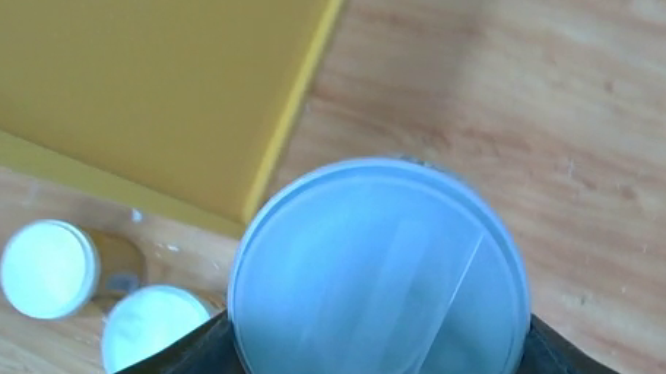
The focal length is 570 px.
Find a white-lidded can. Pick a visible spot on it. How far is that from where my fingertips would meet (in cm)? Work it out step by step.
Where the fingertips would meet: pixel (380, 325), depth ≈ 14.9 cm
White-lidded can: pixel (63, 269), depth ≈ 37.7 cm
Forward = object depth - fingertip depth = 37.7 - 14.9 = 22.8 cm
Right of the fingertips ≈ -22.2 cm
Down from the fingertips ≈ -0.7 cm
Total distance = √(forward² + right² + down²) = √(22.8² + (-22.2)² + (-0.7)²) = 31.8 cm
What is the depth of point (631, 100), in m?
0.432
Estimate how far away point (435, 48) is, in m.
0.448
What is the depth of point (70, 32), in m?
0.209
